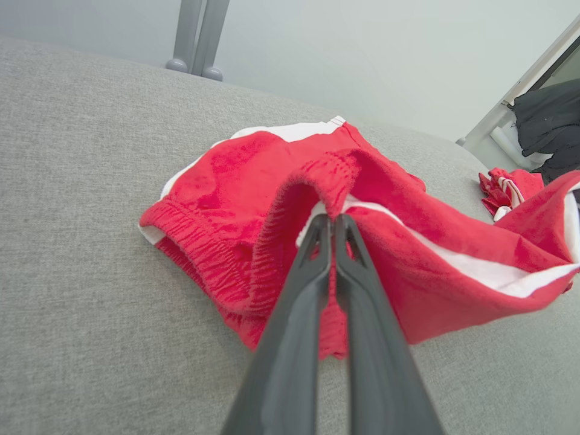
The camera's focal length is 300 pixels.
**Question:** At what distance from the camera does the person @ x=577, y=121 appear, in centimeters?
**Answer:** 165.9

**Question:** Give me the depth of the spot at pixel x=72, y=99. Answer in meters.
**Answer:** 0.243

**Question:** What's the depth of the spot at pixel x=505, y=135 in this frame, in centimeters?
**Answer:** 213.2

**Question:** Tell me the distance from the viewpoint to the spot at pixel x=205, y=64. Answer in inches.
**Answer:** 24.7

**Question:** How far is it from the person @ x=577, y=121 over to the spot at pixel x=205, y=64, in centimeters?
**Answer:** 231.6

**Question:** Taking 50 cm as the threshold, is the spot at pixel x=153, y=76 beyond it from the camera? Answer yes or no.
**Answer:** no

